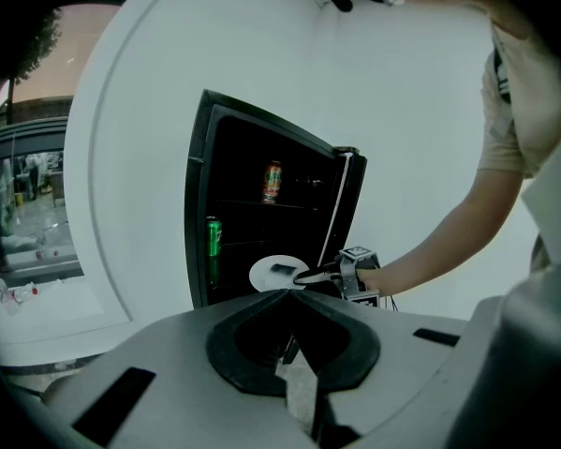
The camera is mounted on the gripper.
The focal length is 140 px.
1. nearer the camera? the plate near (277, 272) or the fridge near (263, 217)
The plate.
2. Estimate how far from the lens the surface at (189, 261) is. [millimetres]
216 millimetres.
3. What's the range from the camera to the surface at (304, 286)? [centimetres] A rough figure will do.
30 centimetres.
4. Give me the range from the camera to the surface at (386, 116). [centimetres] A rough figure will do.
49 centimetres.
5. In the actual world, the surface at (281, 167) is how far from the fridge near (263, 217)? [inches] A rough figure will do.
9 inches.
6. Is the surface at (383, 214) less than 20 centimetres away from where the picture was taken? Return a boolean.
False
